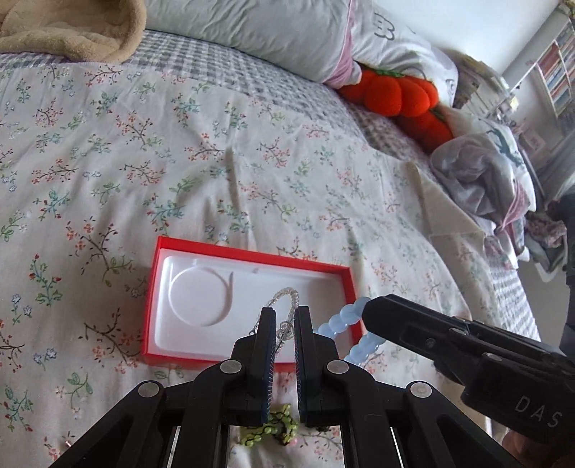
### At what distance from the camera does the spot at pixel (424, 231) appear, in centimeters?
52.7 centimeters

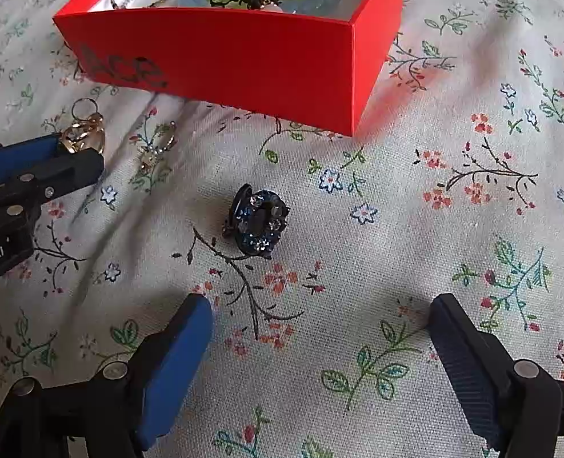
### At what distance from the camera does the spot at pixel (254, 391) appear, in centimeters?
10.4 centimeters

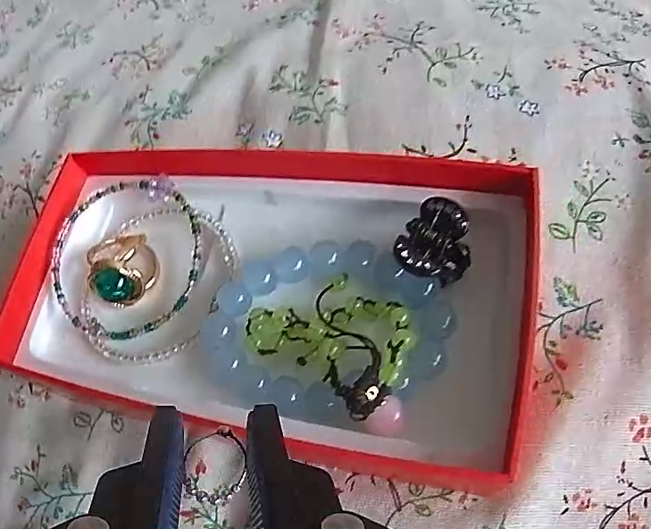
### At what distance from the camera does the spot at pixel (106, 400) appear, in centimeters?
15.6 centimeters

